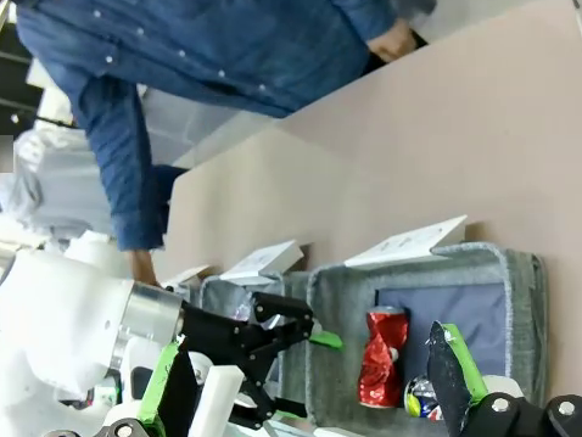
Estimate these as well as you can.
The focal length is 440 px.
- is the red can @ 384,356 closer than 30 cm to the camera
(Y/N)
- N.
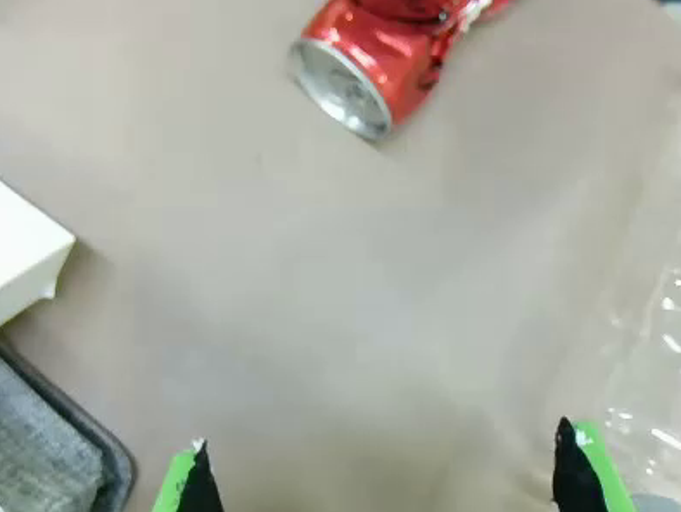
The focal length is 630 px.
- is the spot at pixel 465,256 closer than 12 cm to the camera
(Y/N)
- N.
